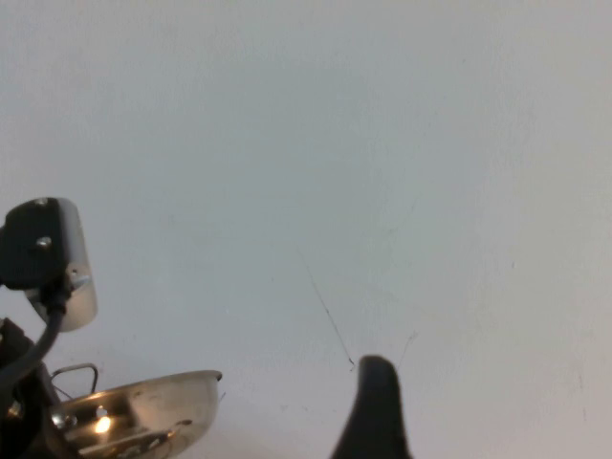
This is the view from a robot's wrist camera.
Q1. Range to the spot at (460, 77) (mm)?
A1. 438

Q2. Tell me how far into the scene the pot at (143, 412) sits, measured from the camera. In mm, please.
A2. 320

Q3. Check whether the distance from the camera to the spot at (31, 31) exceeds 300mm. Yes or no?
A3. yes

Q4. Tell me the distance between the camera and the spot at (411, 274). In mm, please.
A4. 485

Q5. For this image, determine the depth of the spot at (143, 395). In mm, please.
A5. 321

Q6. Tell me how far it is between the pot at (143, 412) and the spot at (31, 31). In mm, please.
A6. 447

